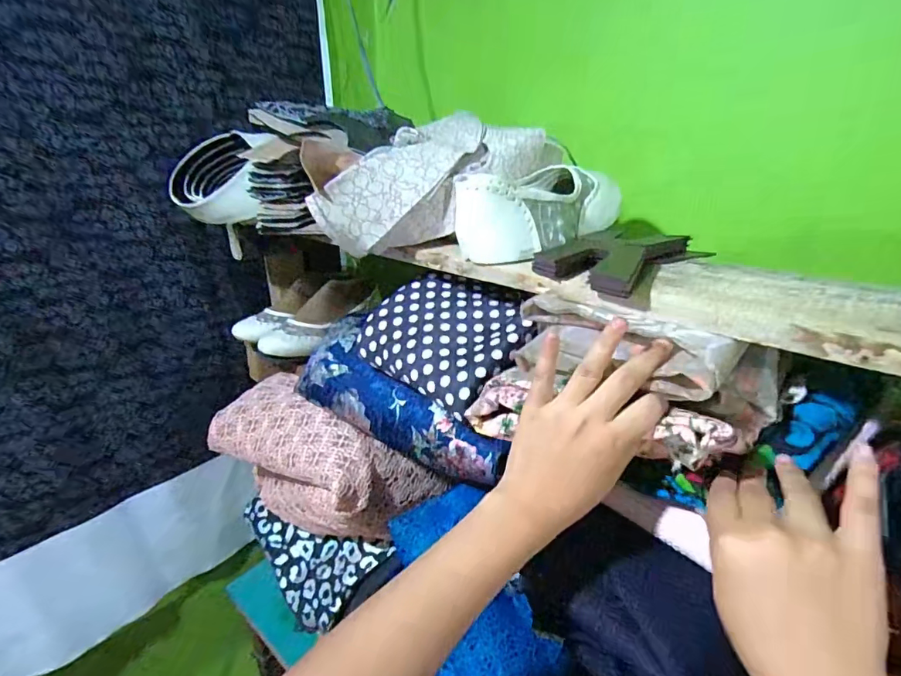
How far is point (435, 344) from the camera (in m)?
0.473
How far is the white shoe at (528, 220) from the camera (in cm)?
51.9
